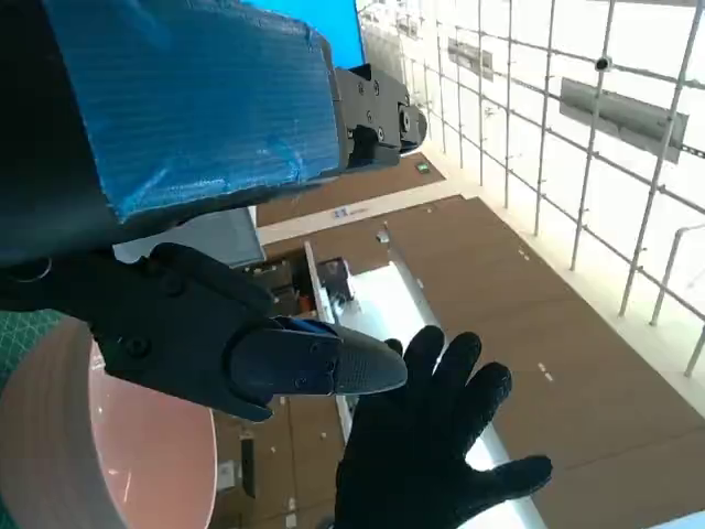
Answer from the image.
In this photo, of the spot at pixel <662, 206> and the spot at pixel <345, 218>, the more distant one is the spot at pixel <345, 218>.
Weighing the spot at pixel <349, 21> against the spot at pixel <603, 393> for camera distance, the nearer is the spot at pixel <349, 21>.
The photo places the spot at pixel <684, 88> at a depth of 2.38 m.
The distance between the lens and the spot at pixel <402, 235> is 3.73 m.
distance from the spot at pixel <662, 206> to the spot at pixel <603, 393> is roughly 1.30 m
